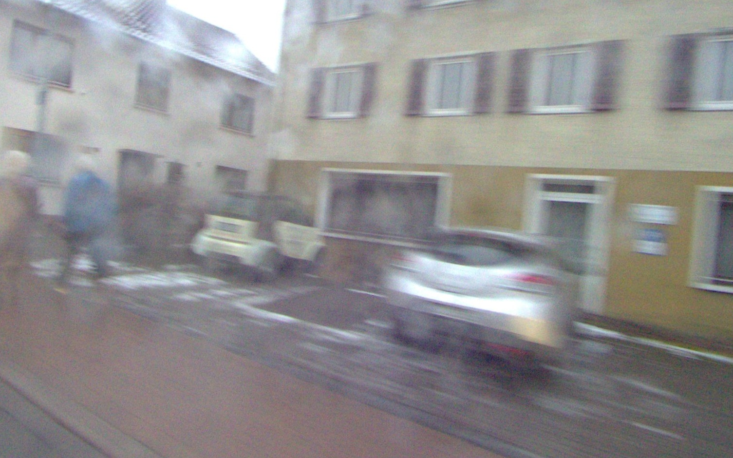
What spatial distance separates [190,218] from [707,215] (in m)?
9.31

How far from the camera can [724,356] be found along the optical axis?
7.30 m

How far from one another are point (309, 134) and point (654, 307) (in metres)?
8.07

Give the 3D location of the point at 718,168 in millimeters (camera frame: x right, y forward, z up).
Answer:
(5632, 8181, 940)

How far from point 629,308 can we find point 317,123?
25.2ft

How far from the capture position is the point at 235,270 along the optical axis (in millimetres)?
8471

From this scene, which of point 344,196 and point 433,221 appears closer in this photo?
point 433,221

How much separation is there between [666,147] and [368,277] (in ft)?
18.9

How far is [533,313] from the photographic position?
453 cm

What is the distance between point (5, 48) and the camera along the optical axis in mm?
11796

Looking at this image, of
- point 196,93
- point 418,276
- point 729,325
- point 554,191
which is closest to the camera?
point 418,276

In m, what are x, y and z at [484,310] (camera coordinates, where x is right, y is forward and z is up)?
(1.08, 4.57, -0.72)

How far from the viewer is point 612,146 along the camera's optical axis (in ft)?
29.1

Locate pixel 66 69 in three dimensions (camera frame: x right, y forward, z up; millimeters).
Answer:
(-8725, 13246, 4448)

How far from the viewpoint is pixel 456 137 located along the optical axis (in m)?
10.3

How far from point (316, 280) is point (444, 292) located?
5.12 meters

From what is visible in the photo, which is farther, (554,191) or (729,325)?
(554,191)

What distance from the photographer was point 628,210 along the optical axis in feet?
28.8

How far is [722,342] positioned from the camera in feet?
26.0

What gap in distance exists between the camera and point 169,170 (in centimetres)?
1591

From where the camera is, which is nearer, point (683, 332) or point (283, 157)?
point (683, 332)

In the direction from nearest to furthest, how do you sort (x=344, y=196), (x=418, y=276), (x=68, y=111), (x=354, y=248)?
1. (x=418, y=276)
2. (x=354, y=248)
3. (x=344, y=196)
4. (x=68, y=111)

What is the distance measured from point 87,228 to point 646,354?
7408 millimetres
